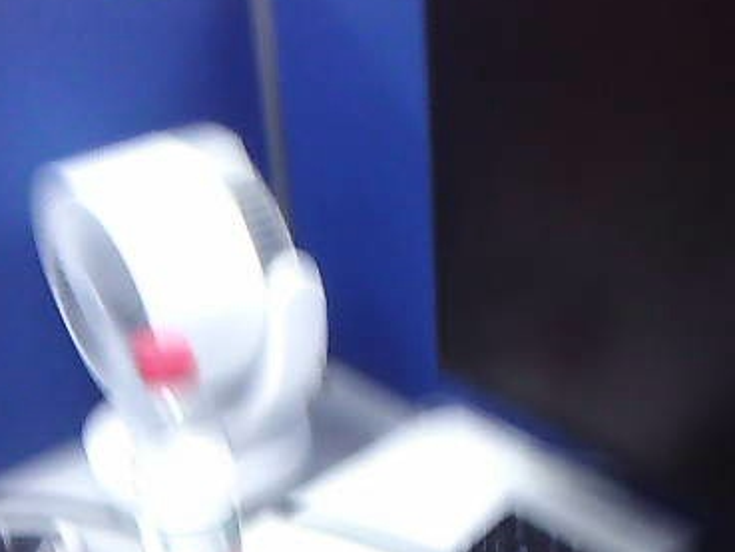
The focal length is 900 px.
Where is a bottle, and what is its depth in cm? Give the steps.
Location: (186, 471)
Endpoints: (136, 484), (233, 474)
Apparent size = √((233 − 136)² + (484 − 474)²) = 98 px
True size ≈ 5.7 cm
Distance from the camera = focal length × true size / apparent size = 900 × 5.7 / 98 = 52.3 cm
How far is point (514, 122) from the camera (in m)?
0.509
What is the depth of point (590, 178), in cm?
49.1
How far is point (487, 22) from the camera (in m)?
0.492
